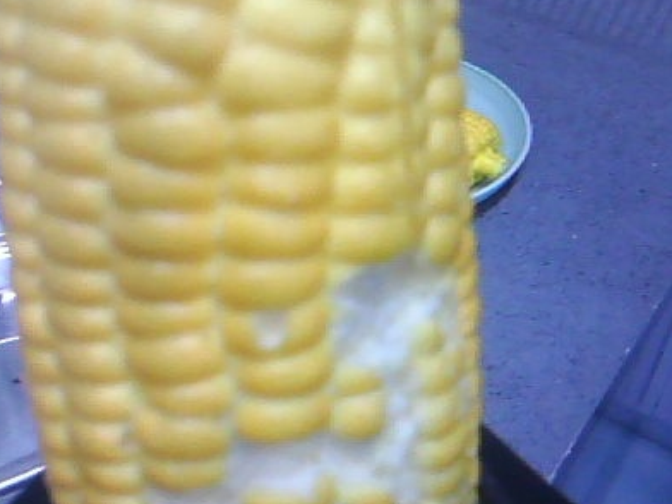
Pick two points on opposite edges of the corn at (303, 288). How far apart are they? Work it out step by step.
True size ≈ 4.5 cm
Endpoints: (20, 309), (473, 277)
Size in pixels = √((473 - 20)² + (309 - 277)²) = 454 px
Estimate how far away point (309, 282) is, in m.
0.074
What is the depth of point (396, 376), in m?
0.080
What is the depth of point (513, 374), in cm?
47.3
